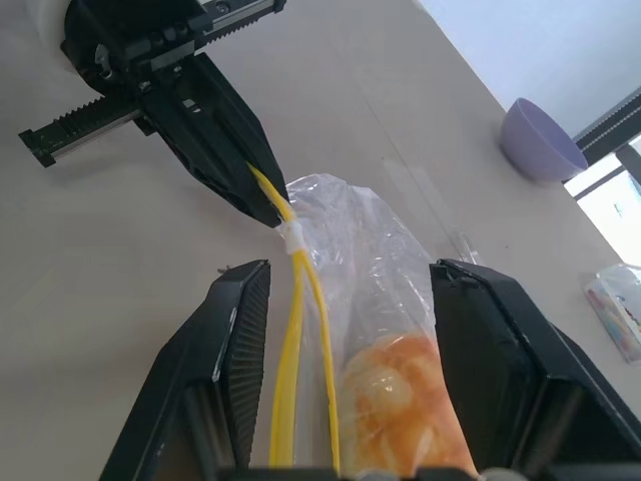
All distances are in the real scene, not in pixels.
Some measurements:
How far is it from point (256, 368) over to point (113, 90)? -> 143 mm.
What is the distance between the camera and point (445, 176)? -> 403 mm.
Please give distance of point (445, 176) from point (251, 412). -> 372 mm.
